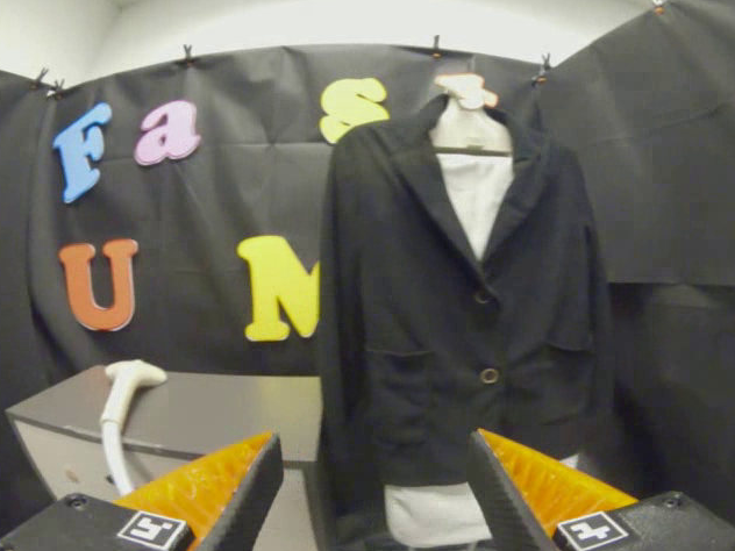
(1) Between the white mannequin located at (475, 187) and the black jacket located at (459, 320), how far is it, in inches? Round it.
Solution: The vector from the black jacket located at (459, 320) to the white mannequin located at (475, 187) has a length of 9 in.
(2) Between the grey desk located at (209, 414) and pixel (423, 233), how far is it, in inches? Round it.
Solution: The vector from pixel (423, 233) to the grey desk located at (209, 414) has a length of 17 in.
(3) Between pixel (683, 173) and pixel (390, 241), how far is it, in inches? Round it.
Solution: The vector from pixel (390, 241) to pixel (683, 173) has a length of 24 in.
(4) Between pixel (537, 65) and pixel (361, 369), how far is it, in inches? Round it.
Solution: The vector from pixel (361, 369) to pixel (537, 65) has a length of 50 in.
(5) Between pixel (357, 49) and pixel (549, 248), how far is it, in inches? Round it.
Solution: The vector from pixel (549, 248) to pixel (357, 49) has a length of 37 in.
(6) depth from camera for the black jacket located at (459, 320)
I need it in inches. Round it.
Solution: As far as I can tell, the black jacket located at (459, 320) is 20 in from the camera.
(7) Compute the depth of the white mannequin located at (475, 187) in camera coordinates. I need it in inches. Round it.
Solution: The camera sees the white mannequin located at (475, 187) at a depth of 20 in.
